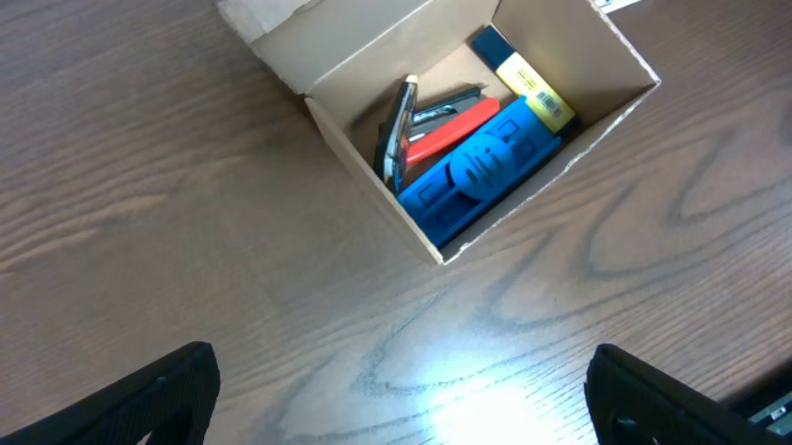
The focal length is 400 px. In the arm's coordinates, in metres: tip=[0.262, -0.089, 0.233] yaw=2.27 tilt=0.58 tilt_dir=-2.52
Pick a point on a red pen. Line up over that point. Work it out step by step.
Red pen: pixel (474, 118)
Where the gripper would land: (381, 299)
Offset right in the image: about 0.074 m
Offset up in the image: about 0.150 m
Image right, in the arm's axes = (cos(yaw), sin(yaw)) = (cos(2.27), sin(2.27)) = (-0.644, 0.765)
Image up, in the arm's axes = (-sin(yaw), cos(yaw)) = (-0.765, -0.644)
Move = offset right * image right + offset up * image up = 0.074 * (-0.644, 0.765) + 0.150 * (-0.765, -0.644) = (-0.162, -0.040) m
Goal = tip + move = (0.262, -0.089) + (-0.162, -0.040) = (0.100, -0.129) m
Length of the move = sqrt((-0.162)^2 + (-0.040)^2) = 0.167 m
Lined up before moving (within 0.02 m)? 0.167 >= 0.02, so no
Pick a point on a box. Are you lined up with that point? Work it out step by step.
Box: pixel (342, 51)
Where the gripper would land: (381, 299)
Offset right in the image: about -0.029 m
Offset up in the image: about 0.160 m
Image right, in the arm's axes = (cos(yaw), sin(yaw)) = (cos(2.27), sin(2.27)) = (-0.644, 0.765)
Image up, in the arm's axes = (-sin(yaw), cos(yaw)) = (-0.765, -0.644)
Move = offset right * image right + offset up * image up = -0.029 * (-0.644, 0.765) + 0.160 * (-0.765, -0.644) = (-0.104, -0.125) m
Goal = tip + move = (0.262, -0.089) + (-0.104, -0.125) = (0.158, -0.214) m
Length of the move = sqrt((-0.104)^2 + (-0.125)^2) = 0.163 m
Lined up (within 0.02 m)? 0.163 >= 0.02, so no
